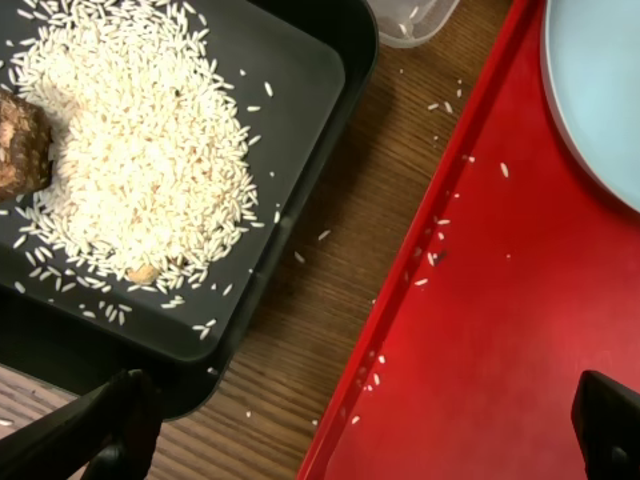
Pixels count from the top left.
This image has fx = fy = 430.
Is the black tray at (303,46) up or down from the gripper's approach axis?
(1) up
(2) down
(1)
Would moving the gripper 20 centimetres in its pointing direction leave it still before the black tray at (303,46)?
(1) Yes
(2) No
(2)
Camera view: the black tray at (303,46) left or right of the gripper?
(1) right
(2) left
(2)
